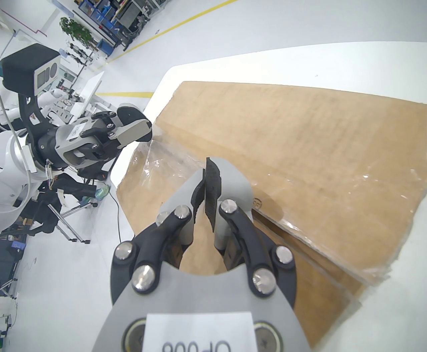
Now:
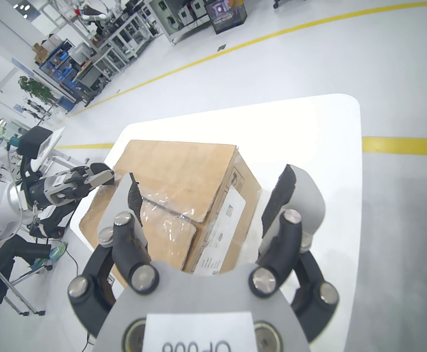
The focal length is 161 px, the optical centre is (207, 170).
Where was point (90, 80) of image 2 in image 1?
[128, 19]
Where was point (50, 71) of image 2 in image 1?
[89, 11]
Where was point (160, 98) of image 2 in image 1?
[203, 40]
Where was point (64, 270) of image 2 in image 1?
[107, 209]
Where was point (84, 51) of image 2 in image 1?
out of view
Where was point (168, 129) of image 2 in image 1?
[223, 73]
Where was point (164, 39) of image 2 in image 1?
out of view
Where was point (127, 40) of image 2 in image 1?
out of view
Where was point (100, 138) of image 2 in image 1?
[139, 86]
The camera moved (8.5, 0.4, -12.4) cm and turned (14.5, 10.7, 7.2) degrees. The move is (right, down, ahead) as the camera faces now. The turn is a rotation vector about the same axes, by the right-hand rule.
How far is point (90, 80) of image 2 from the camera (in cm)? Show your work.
Match in image 1: (128, 19)
Lens distortion: too large to triangulate
Depth by eye ≈ 441.5 cm
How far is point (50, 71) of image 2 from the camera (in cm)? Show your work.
Match in image 1: (89, 11)
Lens distortion: too large to triangulate
Depth by eye ≈ 390.6 cm
